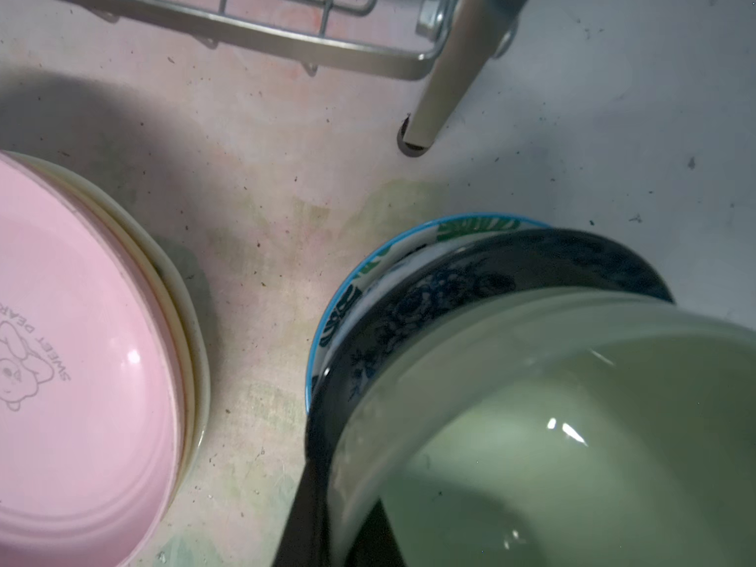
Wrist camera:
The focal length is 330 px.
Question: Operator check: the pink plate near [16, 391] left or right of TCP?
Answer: Left.

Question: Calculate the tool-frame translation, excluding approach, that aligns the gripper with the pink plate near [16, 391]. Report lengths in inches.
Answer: Left: 6.2 inches, then down: 1.2 inches.

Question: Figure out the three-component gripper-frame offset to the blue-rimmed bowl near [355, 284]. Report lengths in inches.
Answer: Right: 0.4 inches, then up: 1.3 inches, then forward: 1.8 inches.

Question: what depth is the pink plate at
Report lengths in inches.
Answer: 6.6 inches.

